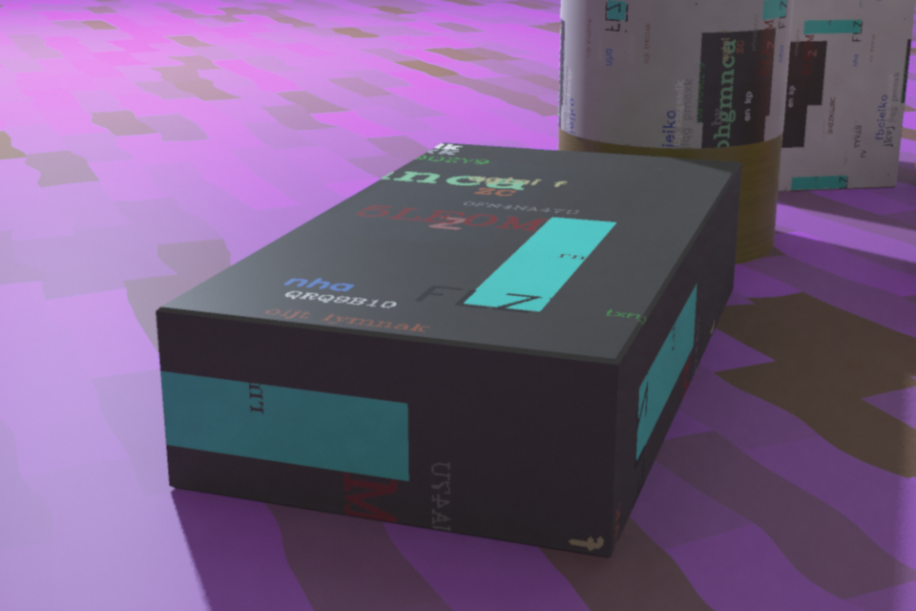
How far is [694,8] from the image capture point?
0.405 metres

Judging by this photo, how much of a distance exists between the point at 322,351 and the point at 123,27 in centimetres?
87.3

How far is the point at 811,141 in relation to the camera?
527 millimetres

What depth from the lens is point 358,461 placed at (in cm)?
26.4

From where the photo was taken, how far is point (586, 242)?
31.4 cm

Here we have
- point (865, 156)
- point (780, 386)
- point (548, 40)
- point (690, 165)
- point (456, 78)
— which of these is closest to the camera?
point (780, 386)

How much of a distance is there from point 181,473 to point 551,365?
0.086m

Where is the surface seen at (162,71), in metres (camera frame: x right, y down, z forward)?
(-0.188, -0.149, 0.841)

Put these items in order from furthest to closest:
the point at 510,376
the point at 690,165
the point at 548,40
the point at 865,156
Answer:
the point at 548,40 > the point at 865,156 > the point at 690,165 > the point at 510,376

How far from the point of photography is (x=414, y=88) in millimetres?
777

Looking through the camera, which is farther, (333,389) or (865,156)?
(865,156)

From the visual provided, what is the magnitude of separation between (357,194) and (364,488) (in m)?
0.115

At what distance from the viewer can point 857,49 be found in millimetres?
517

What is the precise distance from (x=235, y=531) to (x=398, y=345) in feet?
0.167

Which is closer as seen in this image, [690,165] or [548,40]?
[690,165]

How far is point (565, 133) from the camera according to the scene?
1.461ft

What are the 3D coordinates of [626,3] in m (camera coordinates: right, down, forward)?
(0.052, -0.094, 0.410)

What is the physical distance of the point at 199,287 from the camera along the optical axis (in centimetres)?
28.0

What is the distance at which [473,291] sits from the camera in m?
0.278

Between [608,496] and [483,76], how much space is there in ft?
1.956

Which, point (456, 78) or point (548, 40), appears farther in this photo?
point (548, 40)

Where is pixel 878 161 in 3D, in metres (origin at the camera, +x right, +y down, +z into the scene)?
(0.169, -0.058, 0.534)

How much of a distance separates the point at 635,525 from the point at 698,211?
0.105 meters
